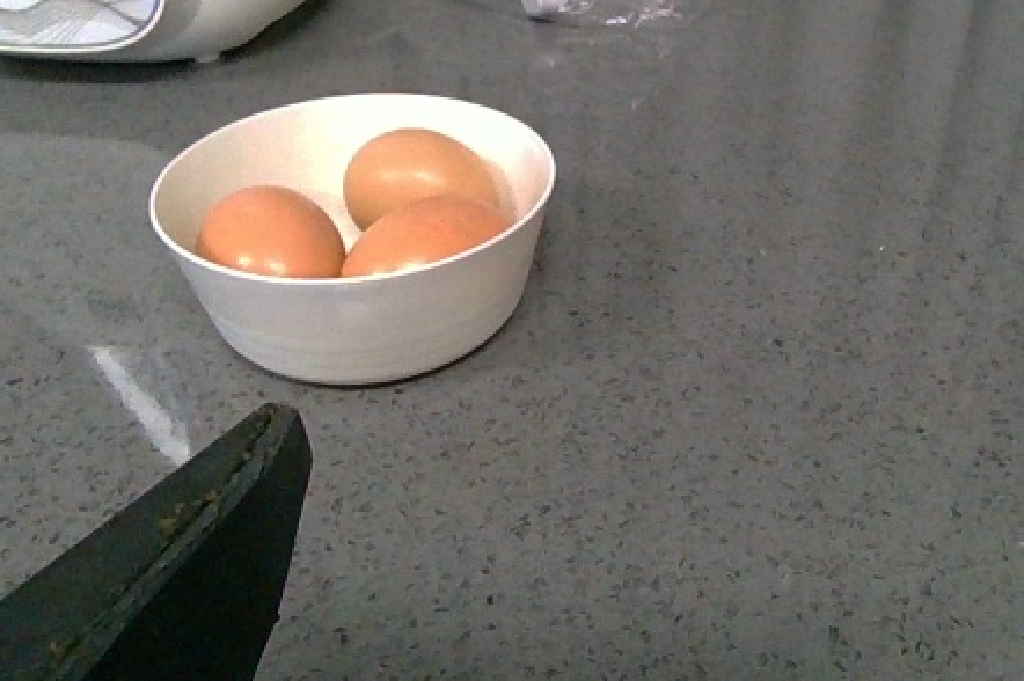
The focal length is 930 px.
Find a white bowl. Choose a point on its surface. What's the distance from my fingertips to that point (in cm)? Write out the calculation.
Where the fingertips would meet: pixel (662, 433), depth ≈ 10.0 cm
White bowl: pixel (395, 325), depth ≈ 24.3 cm
Forward = object depth - fingertip depth = 24.3 - 10.0 = 14.3 cm
Right of the fingertips ≈ -5.9 cm
Down from the fingertips ≈ 0.3 cm
Distance = √(forward² + right² + down²) = √(14.3² + (-5.9)² + 0.3²) = 15.5 cm
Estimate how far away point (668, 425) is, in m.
0.254
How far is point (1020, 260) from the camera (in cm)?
33.1
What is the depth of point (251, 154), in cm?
30.3
